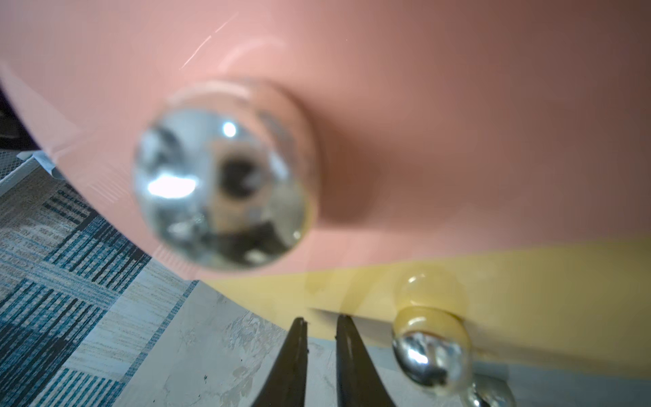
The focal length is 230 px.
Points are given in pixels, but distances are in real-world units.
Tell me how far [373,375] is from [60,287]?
0.66 metres

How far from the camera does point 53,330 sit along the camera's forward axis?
444 mm

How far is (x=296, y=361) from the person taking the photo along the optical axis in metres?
0.07

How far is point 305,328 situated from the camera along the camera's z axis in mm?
90

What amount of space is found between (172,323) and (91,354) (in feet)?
0.54

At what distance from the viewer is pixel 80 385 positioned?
0.47 meters

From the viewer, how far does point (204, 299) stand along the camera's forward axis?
1.558 feet

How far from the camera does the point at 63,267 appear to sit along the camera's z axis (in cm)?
44.9

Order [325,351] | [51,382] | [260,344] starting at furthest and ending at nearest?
[51,382], [260,344], [325,351]

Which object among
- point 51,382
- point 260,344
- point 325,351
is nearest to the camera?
point 325,351

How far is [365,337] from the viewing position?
0.349 feet

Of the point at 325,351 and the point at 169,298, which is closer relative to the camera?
the point at 325,351

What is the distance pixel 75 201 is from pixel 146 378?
35.3 cm

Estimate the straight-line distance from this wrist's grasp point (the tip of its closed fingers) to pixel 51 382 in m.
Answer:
0.69

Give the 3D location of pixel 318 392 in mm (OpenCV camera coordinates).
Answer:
(-3, 172, 221)

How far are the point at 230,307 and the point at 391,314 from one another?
393 millimetres

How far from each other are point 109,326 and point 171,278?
0.445 ft

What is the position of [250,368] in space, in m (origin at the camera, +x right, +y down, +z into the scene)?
(-0.091, 0.199, 0.291)

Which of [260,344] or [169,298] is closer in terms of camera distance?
[260,344]

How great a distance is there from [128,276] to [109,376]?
0.667ft

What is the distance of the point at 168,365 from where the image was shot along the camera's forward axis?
1.353 ft

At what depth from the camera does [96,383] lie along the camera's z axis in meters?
0.49

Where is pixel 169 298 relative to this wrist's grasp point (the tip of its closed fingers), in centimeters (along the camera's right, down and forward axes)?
(-37.7, 17.3, 46.9)

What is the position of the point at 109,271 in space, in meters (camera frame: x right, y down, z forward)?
(-0.458, 0.141, 0.492)
